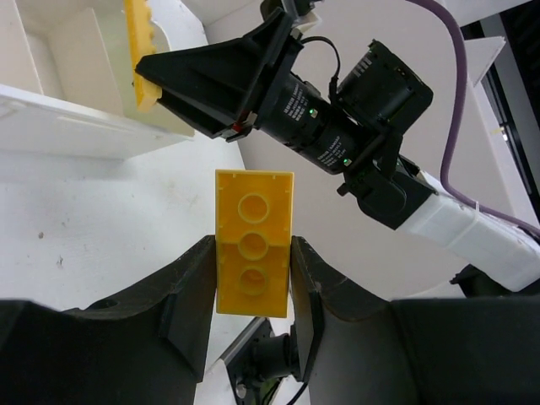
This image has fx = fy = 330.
4.9 cm wide hole, the yellow brick @ 254,200 pass or not
A: Yes
B: No
Answer: A
